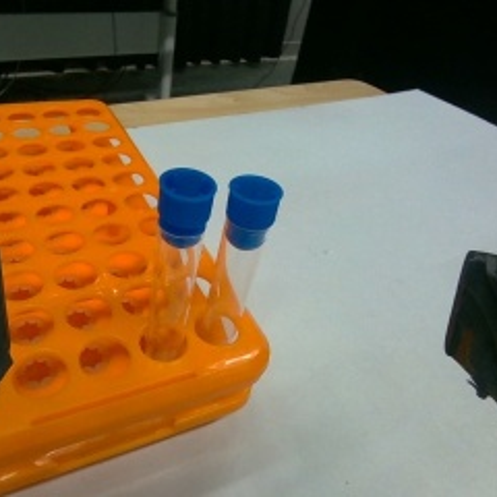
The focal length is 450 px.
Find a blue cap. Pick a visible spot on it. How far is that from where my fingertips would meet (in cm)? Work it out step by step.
Where the fingertips would meet: at (222, 279), depth ≈ 11.4 cm
Blue cap: at (189, 187), depth ≈ 12.7 cm
Forward = object depth - fingertip depth = 12.7 - 11.4 = 1.3 cm
Right of the fingertips ≈ -0.8 cm
Down from the fingertips ≈ -2.5 cm
Distance = √(forward² + right² + down²) = √(1.3² + (-0.8)² + (-2.5)²) = 2.9 cm
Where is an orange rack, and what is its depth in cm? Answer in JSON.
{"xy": [36, 181], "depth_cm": 24.1}
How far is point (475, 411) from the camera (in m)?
0.216
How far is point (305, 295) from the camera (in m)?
0.266
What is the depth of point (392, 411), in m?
0.211
